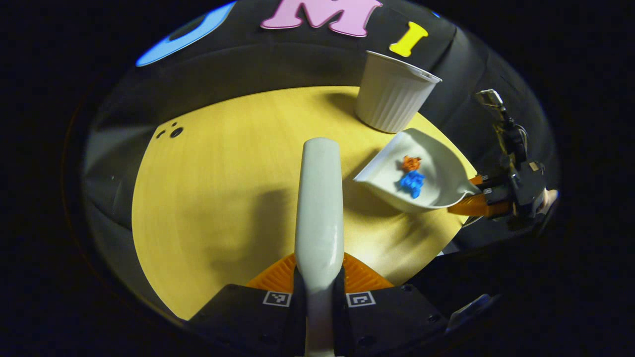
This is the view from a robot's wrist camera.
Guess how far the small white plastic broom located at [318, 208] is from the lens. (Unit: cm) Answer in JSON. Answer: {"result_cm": 11.7}
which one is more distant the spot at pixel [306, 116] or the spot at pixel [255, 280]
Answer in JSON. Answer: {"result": "spot at pixel [306, 116]"}
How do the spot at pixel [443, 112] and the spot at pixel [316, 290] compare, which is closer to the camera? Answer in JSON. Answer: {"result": "spot at pixel [316, 290]"}
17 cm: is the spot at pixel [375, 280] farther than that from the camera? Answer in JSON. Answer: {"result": false}
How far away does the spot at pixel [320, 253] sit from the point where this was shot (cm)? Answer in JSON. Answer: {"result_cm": 10.0}
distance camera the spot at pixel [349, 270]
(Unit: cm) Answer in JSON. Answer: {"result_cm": 10.1}
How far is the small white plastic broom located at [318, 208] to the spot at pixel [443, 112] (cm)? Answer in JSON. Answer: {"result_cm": 79.3}
